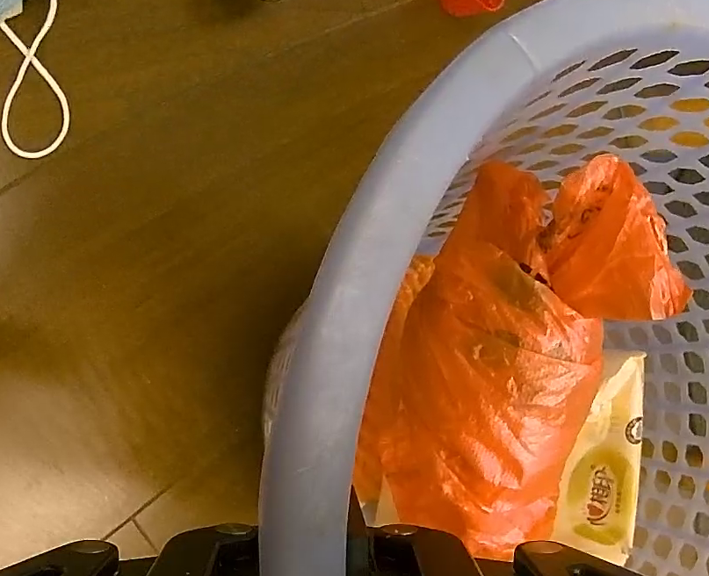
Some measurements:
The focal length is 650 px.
What's the distance between the spot at x=530, y=48 and the spot at x=336, y=302?
[A] 0.05 metres
[B] 0.03 metres
A
Can you tell how far the spot at x=201, y=248 is from the camera?
[A] 0.28 metres
[B] 0.46 metres
A
how much further back is the spot at x=278, y=137 compared to the spot at x=530, y=48
[A] 0.05 metres
[B] 0.10 metres
[C] 0.20 metres
[D] 0.39 metres
C
distance camera the spot at x=336, y=302
[A] 0.87 metres
[B] 0.19 metres
[C] 0.09 metres
[D] 0.41 metres
C
